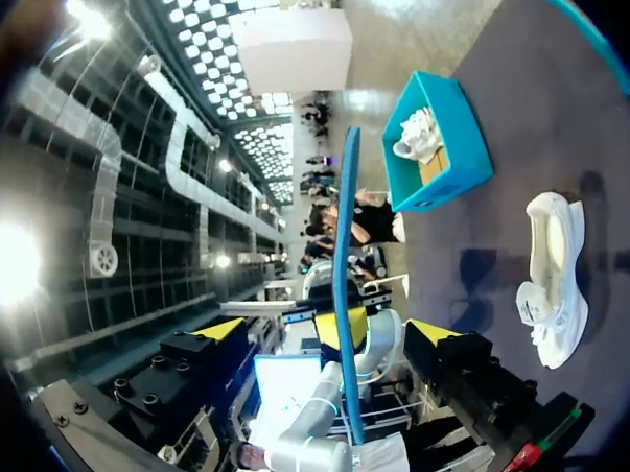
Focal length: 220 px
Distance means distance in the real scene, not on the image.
Q: From the point at column 284, row 72, how far is the point at column 204, row 90? Tell me briefly.
A: ~276 centimeters
Q: distance from camera to the point at column 442, row 371? Tell me briefly.
A: That's 6 centimeters.
Q: Are the camera and the point at column 276, row 64 less than 700 centimeters apart?
A: yes
Q: Give an estimate of the distance between the point at column 147, row 196 and the point at column 442, row 371. Tell me briefly.
A: ~599 centimeters
Q: Given 750 centimeters, is the point at column 284, row 72 nearer the camera than that?
A: yes
Q: What is the depth value of the point at column 204, row 90? Tell me briefly.
A: It's 522 centimeters away.
Q: At what distance from the camera does the point at column 147, row 196 appear? Tell me briefly.
A: Maybe 422 centimeters.
Q: How far into the scene is the point at column 213, row 99, counting from the camera? Tell me briefly.
A: Maybe 575 centimeters.
